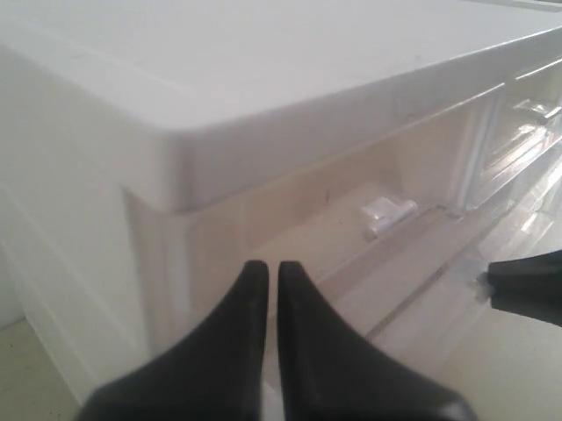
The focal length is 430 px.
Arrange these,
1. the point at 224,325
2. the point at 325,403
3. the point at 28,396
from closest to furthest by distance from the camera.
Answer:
the point at 325,403, the point at 224,325, the point at 28,396

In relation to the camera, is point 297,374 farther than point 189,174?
No

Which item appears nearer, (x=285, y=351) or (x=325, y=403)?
(x=325, y=403)

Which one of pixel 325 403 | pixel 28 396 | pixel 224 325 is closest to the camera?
pixel 325 403

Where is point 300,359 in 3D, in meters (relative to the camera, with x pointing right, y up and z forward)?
(0.003, -0.027, 0.069)

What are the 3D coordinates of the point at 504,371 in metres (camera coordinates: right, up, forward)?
(0.161, -0.129, 0.311)

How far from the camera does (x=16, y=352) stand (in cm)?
32.5

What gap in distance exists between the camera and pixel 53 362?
317 millimetres

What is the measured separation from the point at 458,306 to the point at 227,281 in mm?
276

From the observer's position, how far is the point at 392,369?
6.6 cm

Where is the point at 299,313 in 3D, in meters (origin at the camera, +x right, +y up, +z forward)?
(0.004, -0.024, 0.086)

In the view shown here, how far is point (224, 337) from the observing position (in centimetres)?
7.6

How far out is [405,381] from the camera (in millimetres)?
61

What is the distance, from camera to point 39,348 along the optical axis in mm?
328

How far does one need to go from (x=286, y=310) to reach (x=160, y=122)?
51 millimetres

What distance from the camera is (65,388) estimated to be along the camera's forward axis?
0.984 feet

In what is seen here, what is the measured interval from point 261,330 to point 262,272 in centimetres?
2.5

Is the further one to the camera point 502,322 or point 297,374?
point 502,322

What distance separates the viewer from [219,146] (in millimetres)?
101

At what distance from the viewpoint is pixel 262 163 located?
111 millimetres
